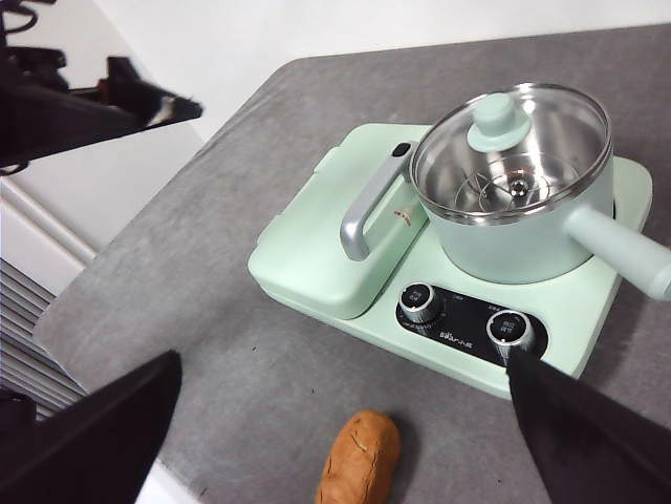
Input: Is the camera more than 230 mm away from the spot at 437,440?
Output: yes
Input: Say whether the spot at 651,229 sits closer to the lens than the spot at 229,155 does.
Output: yes
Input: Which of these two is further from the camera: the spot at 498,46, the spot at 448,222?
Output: the spot at 498,46
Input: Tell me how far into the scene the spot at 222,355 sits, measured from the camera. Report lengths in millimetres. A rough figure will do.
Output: 578 mm
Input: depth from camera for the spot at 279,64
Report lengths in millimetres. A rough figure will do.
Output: 1121 mm
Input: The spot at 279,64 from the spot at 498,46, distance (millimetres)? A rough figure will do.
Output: 556 mm
